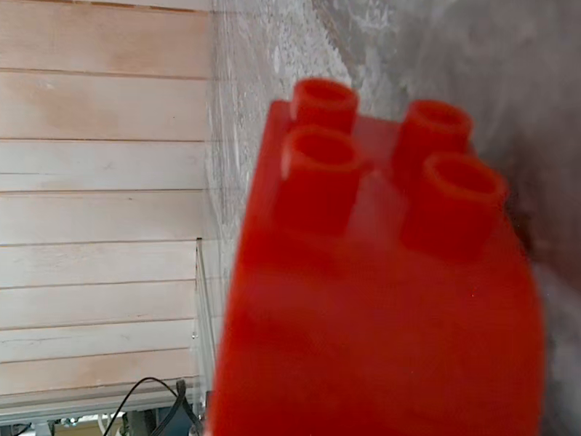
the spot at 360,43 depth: 12.6 cm.
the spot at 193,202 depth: 61.0 cm.
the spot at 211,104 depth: 46.5 cm.
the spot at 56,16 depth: 46.0 cm.
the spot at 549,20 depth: 6.6 cm.
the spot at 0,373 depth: 70.4 cm.
